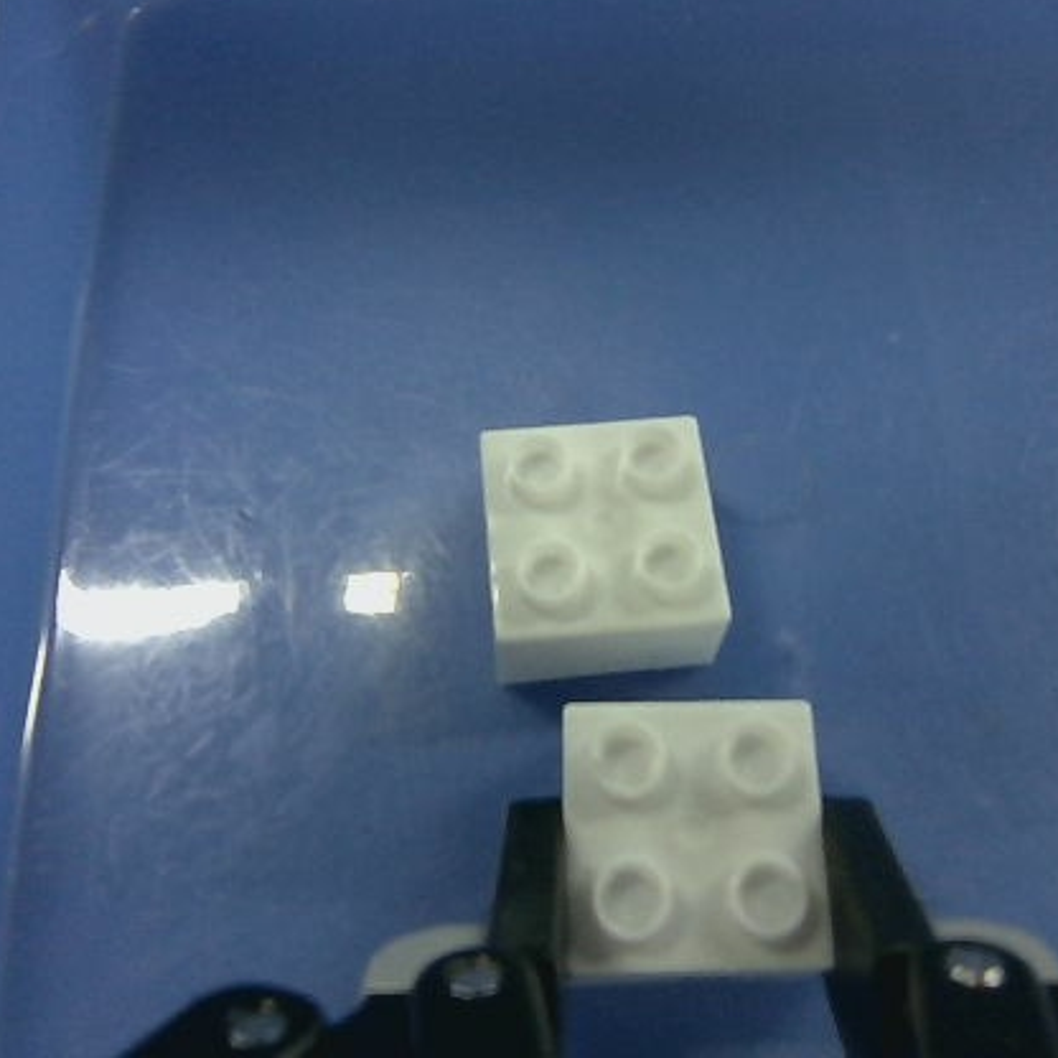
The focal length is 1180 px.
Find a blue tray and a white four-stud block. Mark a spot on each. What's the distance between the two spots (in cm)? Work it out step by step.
Blue tray: at (967, 169), depth ≈ 22.2 cm
White four-stud block: at (601, 525), depth ≈ 16.3 cm
Offset in the image plane ≈ 9.4 cm
Depth offset = 22.2 - 16.3 = 5.9 cm
Distance = √(offset in the image plane² + depth offset²) = √(9.4² + 5.9²) = 11.1 cm
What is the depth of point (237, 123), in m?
0.218
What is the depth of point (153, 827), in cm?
15.9
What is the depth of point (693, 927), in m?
0.142
